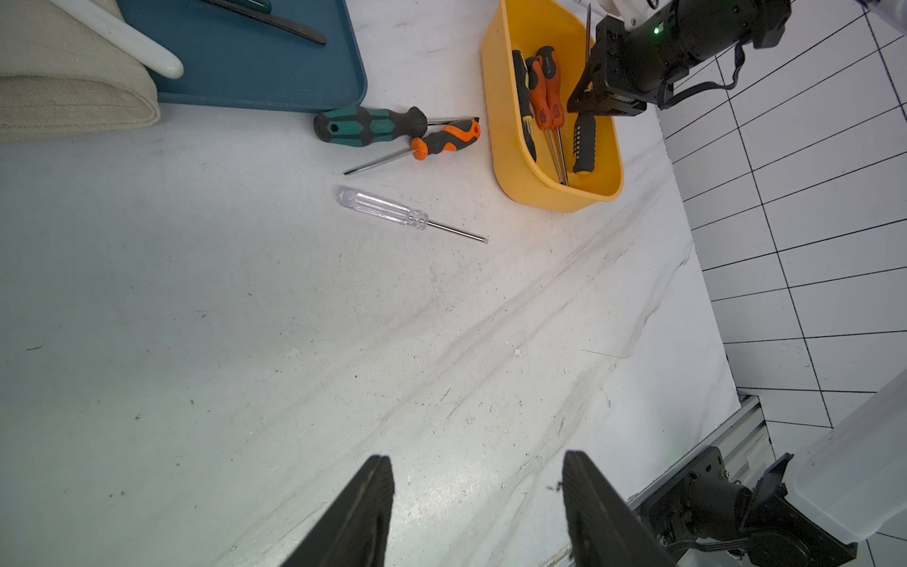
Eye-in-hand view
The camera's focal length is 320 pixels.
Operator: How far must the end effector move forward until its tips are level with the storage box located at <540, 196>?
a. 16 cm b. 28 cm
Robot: b
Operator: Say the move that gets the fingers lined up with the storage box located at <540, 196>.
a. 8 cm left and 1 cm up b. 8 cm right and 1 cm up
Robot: b
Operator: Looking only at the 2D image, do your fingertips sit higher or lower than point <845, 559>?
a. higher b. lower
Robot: a
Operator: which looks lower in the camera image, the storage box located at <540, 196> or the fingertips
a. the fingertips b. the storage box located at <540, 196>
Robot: a
